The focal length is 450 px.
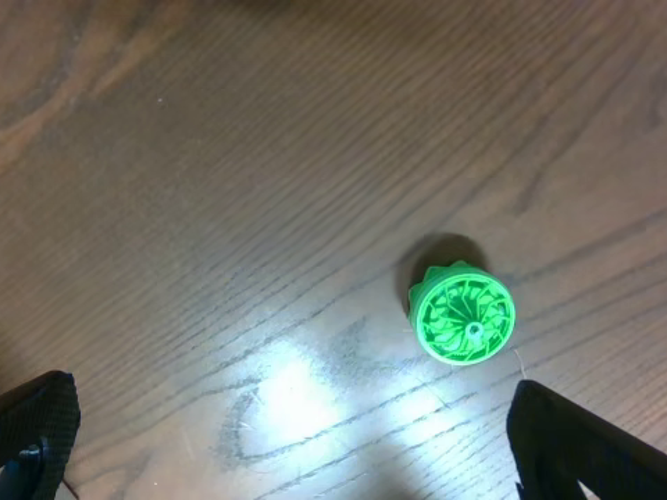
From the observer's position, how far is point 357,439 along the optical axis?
0.279 m

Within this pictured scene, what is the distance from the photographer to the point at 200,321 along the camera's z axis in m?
0.253

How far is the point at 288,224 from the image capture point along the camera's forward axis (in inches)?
9.57

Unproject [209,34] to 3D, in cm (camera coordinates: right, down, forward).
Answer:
(-6.2, -10.7, 21.6)

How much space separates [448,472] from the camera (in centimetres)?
28.9

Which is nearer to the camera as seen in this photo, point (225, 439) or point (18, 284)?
point (18, 284)

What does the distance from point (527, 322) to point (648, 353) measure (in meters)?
0.074

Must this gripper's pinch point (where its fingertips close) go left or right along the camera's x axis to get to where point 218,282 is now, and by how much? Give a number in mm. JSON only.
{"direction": "left", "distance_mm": 54}

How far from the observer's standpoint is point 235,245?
243 mm

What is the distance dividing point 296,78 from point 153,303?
5.73 inches

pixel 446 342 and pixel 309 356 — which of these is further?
pixel 309 356

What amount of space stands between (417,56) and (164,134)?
0.439 ft

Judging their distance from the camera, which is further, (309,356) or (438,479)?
(438,479)

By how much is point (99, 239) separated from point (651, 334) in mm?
316

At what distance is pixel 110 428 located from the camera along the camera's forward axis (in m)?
0.265

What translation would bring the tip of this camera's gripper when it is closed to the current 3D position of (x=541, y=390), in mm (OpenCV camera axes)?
(49, -8, -5)

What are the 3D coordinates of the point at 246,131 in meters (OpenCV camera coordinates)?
(-0.045, -0.061, 0.229)

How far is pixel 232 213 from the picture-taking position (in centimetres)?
23.9

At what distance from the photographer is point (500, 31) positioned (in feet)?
0.749

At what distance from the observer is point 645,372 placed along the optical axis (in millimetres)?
281

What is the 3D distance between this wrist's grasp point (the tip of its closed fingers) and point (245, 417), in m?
0.193

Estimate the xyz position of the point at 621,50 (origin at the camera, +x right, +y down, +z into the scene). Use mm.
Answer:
(141, -98, 235)

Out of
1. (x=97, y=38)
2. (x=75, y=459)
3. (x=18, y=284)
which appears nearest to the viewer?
(x=97, y=38)

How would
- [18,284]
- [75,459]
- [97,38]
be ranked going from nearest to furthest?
[97,38], [18,284], [75,459]

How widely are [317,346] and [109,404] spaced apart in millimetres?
132

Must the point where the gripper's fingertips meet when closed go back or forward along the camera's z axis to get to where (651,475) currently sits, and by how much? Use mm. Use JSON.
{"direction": "back", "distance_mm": 31}

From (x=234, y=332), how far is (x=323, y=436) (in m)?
0.086
